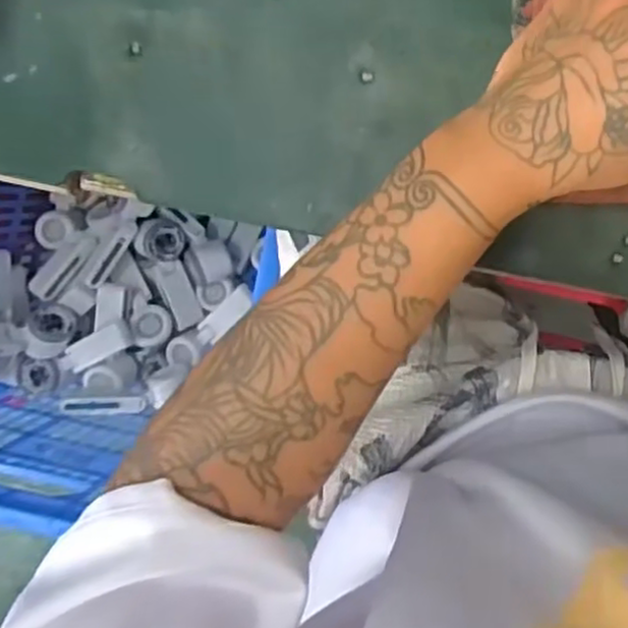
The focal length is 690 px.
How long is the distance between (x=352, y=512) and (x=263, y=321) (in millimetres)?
230

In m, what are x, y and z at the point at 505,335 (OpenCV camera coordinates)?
(0.163, 0.018, 0.587)

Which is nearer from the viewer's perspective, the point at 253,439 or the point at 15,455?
the point at 253,439

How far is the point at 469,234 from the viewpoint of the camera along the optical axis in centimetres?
29.0

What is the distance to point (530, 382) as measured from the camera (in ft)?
1.71

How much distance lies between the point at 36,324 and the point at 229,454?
849 mm

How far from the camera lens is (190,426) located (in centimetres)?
33.3

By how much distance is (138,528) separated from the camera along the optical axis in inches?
12.56

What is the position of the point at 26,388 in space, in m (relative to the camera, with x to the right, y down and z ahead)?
(-0.377, 0.083, 1.134)

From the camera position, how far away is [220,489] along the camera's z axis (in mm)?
327

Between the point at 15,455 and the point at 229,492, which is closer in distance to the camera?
the point at 229,492

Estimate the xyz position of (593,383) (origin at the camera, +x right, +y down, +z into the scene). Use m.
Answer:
(0.210, 0.053, 0.512)

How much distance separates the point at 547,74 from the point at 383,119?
0.13 m

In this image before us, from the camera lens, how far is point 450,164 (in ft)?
0.94

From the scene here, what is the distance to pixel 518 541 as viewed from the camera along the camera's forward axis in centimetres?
36.3

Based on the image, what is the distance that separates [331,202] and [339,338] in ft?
0.36

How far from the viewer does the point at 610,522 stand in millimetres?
370

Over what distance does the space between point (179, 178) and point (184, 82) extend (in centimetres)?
5.4

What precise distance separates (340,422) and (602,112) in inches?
6.92

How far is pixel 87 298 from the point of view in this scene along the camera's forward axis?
3.647 ft
